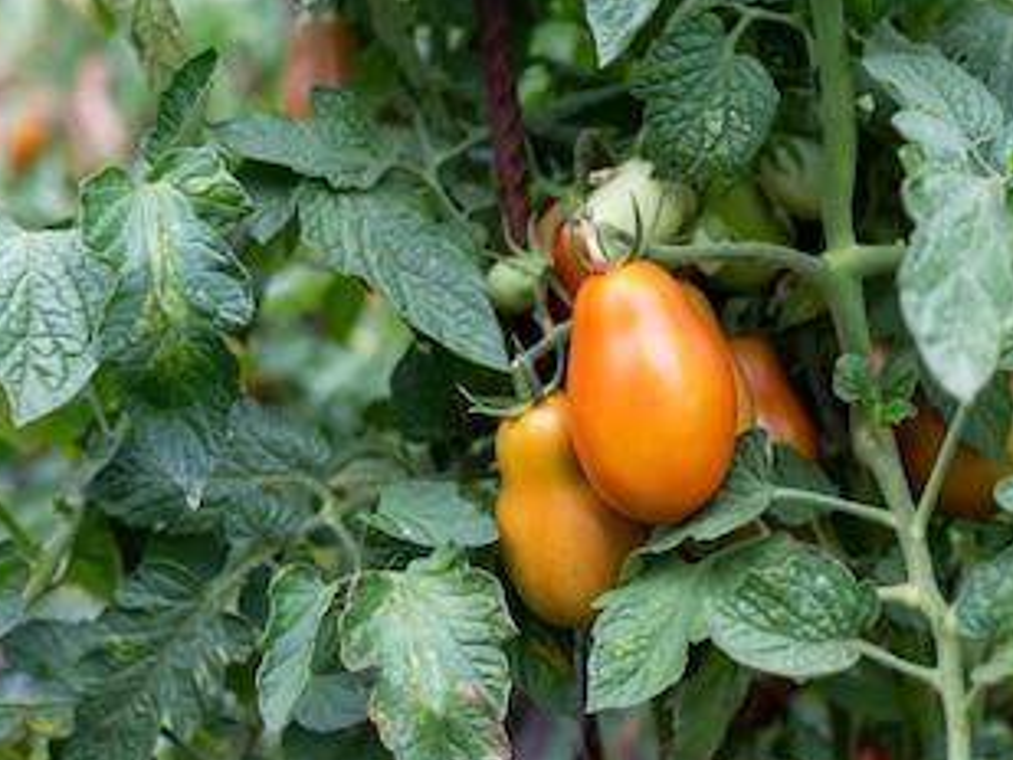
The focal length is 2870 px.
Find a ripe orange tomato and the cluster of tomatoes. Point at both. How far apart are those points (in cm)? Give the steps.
Ripe orange tomato: pixel (650, 394), depth: about 80.1 cm
Cluster of tomatoes: pixel (627, 401), depth: about 80.2 cm
Gap across the image: about 0.7 cm
Depth gap = 80.2 - 80.1 = 0.1 cm
Distance = sqrt(gap across the image^2 + depth gap^2) = sqrt(0.7^2 + 0.1^2) = 0.7 cm
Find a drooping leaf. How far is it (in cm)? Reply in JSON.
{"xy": [440, 692], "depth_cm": 78.8}
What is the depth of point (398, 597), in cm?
80.8
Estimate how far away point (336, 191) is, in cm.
85.1
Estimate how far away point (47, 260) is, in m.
0.80
